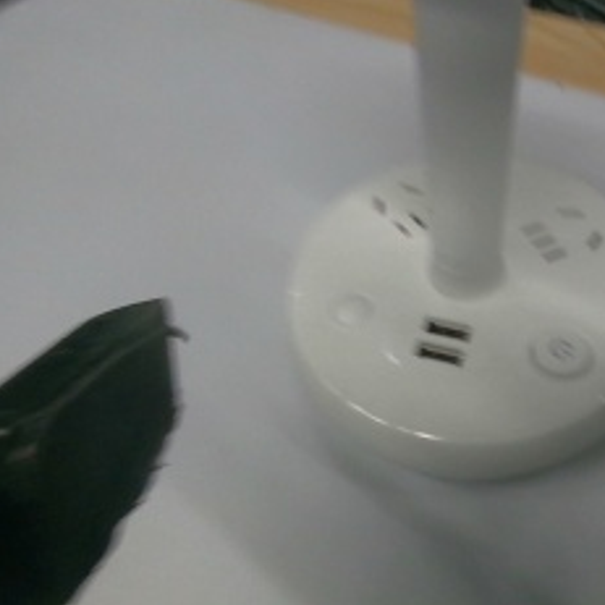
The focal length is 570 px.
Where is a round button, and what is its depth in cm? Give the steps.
Position in the image: (561, 352)
Opposite edges: (530, 353), (590, 353)
Size in pixels = 590 - 530 = 60 px
Physical size ≈ 1.6 cm
Distance = focal length × physical size / size in pixels = 570 × 1.6 / 60 = 15.2 cm
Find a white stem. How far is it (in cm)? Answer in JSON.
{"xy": [470, 9], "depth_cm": 10.8}
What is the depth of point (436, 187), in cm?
14.6
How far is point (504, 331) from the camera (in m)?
0.165
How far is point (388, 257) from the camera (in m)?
0.188
